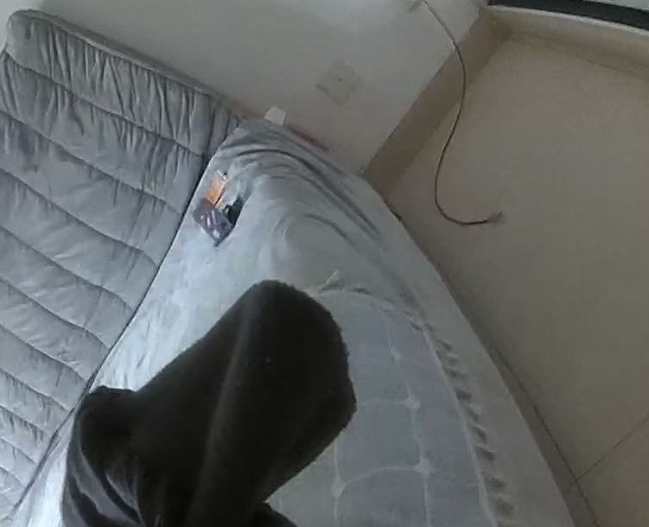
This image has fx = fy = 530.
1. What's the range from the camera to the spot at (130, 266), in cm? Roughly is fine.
125 centimeters
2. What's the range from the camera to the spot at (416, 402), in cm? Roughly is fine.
46 centimeters
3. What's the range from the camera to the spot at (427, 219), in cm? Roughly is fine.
128 centimeters
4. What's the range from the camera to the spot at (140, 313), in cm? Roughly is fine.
126 centimeters
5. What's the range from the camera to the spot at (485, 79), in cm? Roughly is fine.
135 centimeters
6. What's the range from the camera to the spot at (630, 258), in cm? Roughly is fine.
76 centimeters
